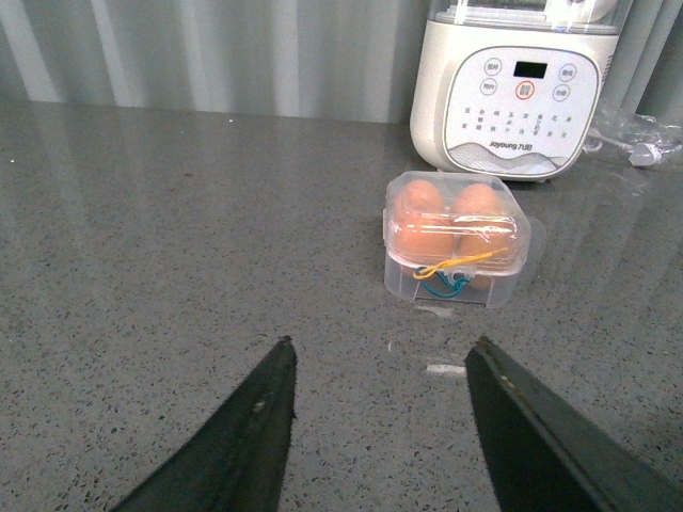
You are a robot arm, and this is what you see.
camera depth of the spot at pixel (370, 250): 37.5 cm.
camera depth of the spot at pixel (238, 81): 72.1 cm.
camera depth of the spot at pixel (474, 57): 42.9 cm.
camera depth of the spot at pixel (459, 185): 35.1 cm.
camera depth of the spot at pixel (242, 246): 36.9 cm.
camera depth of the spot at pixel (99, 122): 67.0 cm.
